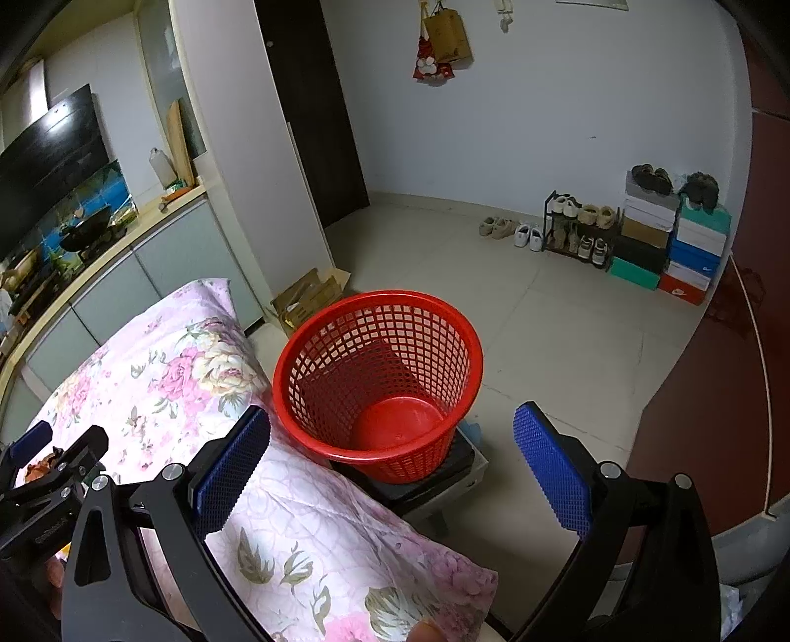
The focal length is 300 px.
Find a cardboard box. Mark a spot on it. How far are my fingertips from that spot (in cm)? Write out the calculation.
Where the fingertips would meet: pixel (394, 408), depth ≈ 12.9 cm
Cardboard box: pixel (314, 293), depth ≈ 115.6 cm
Ahead = object depth − fingertip depth = 115.6 − 12.9 = 102.7 cm
Right of the fingertips ≈ -30.4 cm
Down from the fingertips ≈ -15.9 cm
Total distance = √(ahead² + right² + down²) = √(102.7² + (-30.4)² + (-15.9)²) = 108.3 cm
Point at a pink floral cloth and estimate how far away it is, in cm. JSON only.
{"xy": [316, 558], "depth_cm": 14.9}
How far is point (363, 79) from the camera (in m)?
1.64
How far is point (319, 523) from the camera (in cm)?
16.9
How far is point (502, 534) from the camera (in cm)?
63.3
